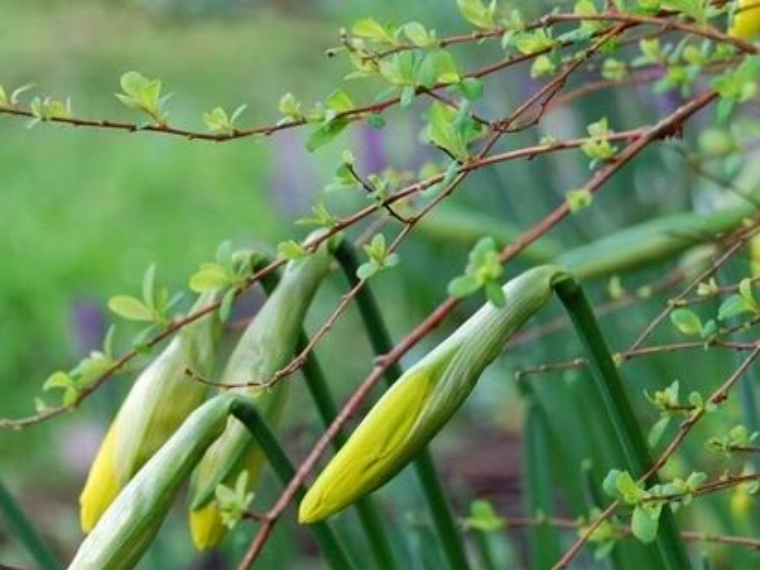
Need depth of the thick green stem near (666, 541) from the camera. Use centimetres. Return JSON. -> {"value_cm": 62.7}
What is the depth value of the daffodil bud near (253, 369)? Use centimetres. Return JSON. -> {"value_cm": 61.5}
Report the depth value at pixel (443, 229). Use centimetres. Return JSON. -> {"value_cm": 84.1}
Tell me how far into the scene pixel (415, 414) sits, measured from the camera. Use centimetres. Return JSON. -> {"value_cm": 56.8}
distance from camera to pixel (225, 275)? Use centimetres. Return JSON. -> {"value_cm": 60.2}
How far off is pixel (187, 347) from whoever took this picture? Use centimetres. Return JSON. -> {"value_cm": 63.0}
how far is the daffodil bud near (253, 369) from the thick green stem near (666, 541) in real life
Use centimetres. Return JSON. -> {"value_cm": 10.6}
